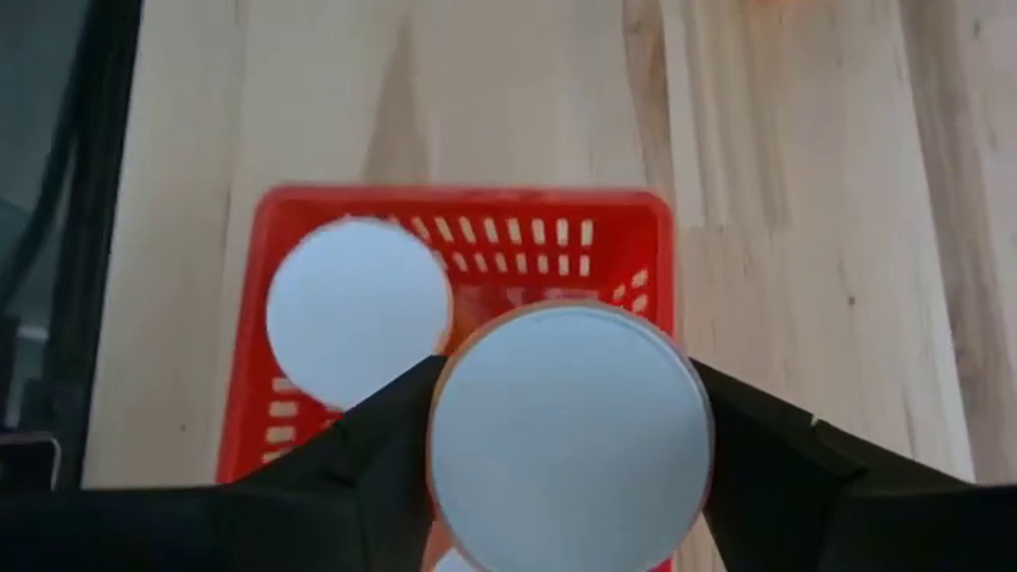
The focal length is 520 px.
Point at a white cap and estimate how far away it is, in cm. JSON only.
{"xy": [569, 452], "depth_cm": 8.1}
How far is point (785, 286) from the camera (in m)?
0.180
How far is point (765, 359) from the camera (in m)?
0.176
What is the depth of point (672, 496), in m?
0.080
